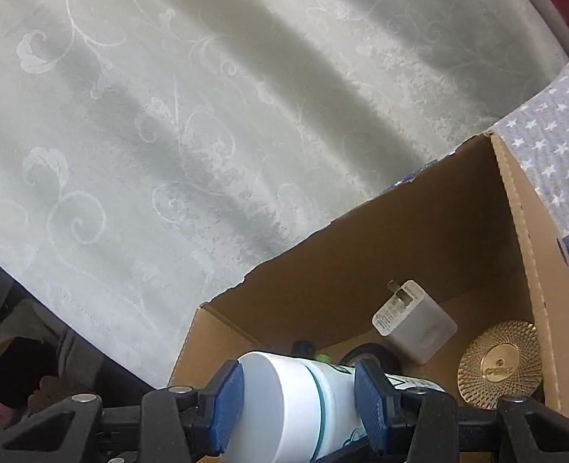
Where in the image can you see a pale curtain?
[125, 67]

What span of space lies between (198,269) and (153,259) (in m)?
0.08

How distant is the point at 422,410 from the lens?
0.08 m

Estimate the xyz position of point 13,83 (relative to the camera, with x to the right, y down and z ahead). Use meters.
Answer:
(-0.396, -0.222, 0.521)

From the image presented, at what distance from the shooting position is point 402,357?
318 millimetres

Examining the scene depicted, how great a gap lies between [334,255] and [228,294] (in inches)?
4.08

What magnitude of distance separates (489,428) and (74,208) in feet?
1.97

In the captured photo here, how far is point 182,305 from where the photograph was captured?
25.72 inches

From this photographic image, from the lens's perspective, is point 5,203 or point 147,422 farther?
point 5,203

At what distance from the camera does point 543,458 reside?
0.183ft

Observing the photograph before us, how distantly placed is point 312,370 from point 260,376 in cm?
1.6

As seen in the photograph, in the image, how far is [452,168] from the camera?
10.29 inches

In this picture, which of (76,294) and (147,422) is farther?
(76,294)

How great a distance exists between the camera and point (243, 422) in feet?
0.40

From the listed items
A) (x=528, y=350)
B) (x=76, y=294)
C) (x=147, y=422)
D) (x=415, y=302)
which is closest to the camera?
(x=147, y=422)

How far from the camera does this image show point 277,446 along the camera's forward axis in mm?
111

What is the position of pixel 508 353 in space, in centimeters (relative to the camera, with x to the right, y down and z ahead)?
(12.2, 6.5, 20.7)

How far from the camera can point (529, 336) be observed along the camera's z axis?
202mm
